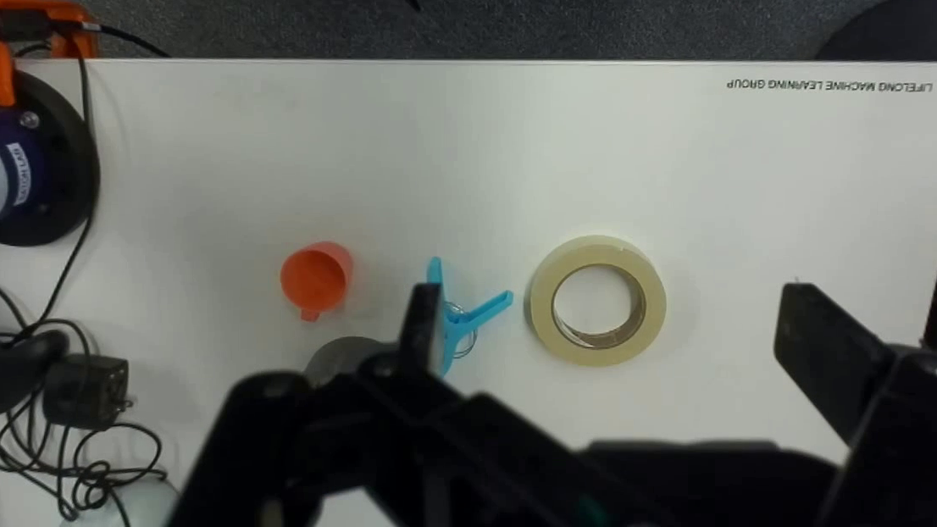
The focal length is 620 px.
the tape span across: 12 cm
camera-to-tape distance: 56 cm
